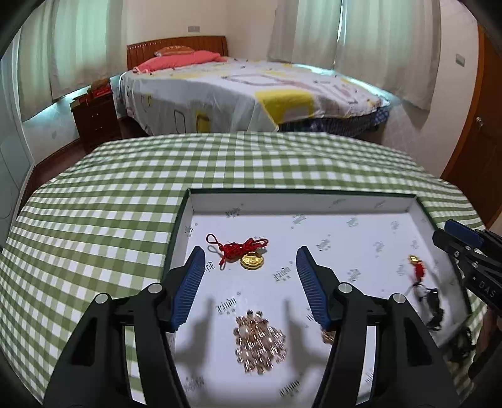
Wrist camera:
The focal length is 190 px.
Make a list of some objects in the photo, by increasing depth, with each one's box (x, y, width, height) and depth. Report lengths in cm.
1. red cord gold pendant: [206, 234, 63, 36]; 17.6 cm
2. white shallow box: [165, 190, 306, 218]; 20.1 cm
3. bed: [119, 36, 270, 101]; 43.5 cm
4. red pillow: [133, 51, 94, 22]; 132.8 cm
5. orange pillow: [155, 46, 39, 10]; 141.1 cm

